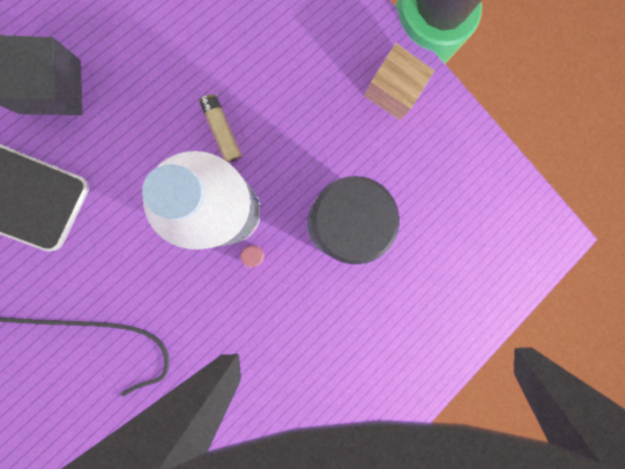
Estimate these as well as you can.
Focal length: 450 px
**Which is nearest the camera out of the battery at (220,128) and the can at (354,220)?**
the can

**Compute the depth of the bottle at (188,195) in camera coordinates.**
10 inches

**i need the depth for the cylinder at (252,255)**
18 inches

